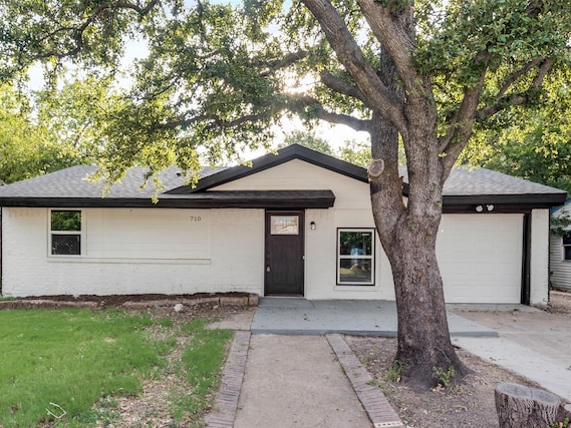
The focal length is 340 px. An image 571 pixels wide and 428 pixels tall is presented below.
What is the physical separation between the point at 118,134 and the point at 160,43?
201cm

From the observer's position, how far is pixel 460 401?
3696 millimetres

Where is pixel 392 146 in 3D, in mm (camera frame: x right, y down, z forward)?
(1479, -929, 4759)

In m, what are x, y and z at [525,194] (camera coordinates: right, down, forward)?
(5.73, -0.46, 8.33)

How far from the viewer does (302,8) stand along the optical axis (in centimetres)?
731

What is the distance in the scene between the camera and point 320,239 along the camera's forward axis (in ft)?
29.3

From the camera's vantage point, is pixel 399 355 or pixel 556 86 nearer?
pixel 399 355

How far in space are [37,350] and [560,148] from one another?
797 inches

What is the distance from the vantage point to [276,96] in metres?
5.36

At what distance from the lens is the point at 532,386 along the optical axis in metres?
4.14

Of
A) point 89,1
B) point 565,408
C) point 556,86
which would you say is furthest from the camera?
point 556,86

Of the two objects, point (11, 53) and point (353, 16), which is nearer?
point (11, 53)

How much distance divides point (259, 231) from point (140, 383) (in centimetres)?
533

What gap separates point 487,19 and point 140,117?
17.2ft

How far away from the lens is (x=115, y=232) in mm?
8906

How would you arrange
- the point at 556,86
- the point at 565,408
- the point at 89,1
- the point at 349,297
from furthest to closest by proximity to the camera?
the point at 349,297 → the point at 556,86 → the point at 89,1 → the point at 565,408

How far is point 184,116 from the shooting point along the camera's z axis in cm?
585

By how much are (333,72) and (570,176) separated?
50.3 ft

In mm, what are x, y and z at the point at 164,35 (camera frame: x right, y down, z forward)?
(-2359, -3464, 6552)

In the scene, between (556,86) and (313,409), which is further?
(556,86)

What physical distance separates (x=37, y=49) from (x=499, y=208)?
33.3ft

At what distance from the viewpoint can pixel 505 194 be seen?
328 inches

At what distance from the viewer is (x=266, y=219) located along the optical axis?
8.99 metres
